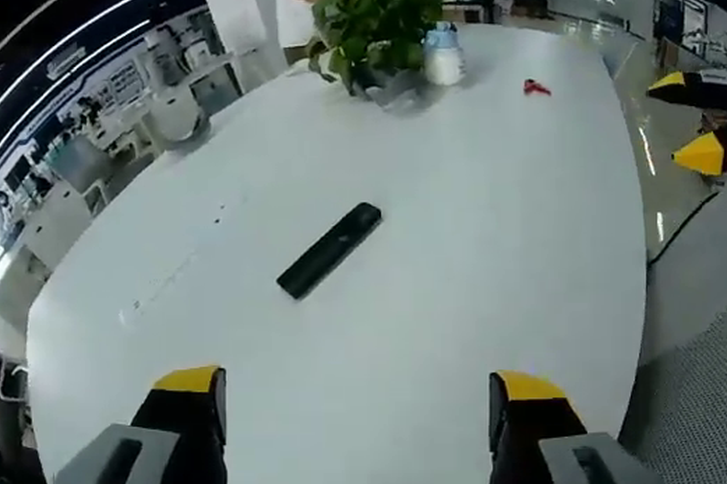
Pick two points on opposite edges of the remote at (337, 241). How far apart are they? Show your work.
Real size ≈ 15.1 cm
Edges: (287, 292), (373, 206)
Apparent size = √((373 − 287)² + (292 − 206)²) = 122 px
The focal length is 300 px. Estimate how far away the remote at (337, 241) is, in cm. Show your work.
Distance = focal length × real size / apparent size = 300 × 15.1 / 122 = 37.1 cm
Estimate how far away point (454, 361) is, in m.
0.235
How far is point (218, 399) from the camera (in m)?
0.080
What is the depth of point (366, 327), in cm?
28.0
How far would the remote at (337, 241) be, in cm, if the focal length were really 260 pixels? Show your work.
Distance = focal length × real size / apparent size = 260 × 15.1 / 122 = 32.2 cm
